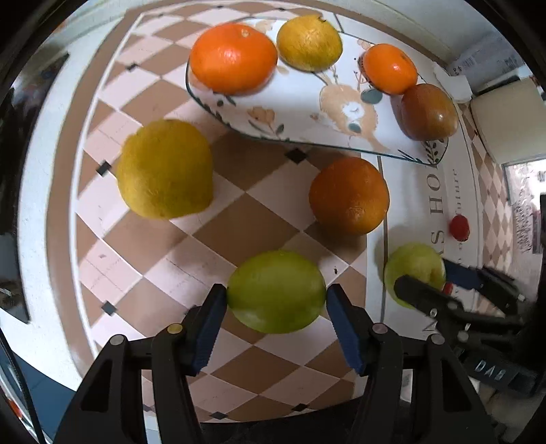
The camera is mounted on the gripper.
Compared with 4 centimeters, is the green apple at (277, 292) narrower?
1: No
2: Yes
1

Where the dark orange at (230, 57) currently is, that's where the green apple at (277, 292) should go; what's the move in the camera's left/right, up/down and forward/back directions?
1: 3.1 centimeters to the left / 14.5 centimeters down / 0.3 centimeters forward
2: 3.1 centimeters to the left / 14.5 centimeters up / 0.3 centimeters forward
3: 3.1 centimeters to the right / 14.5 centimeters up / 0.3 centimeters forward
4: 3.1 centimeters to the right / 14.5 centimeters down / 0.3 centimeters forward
2

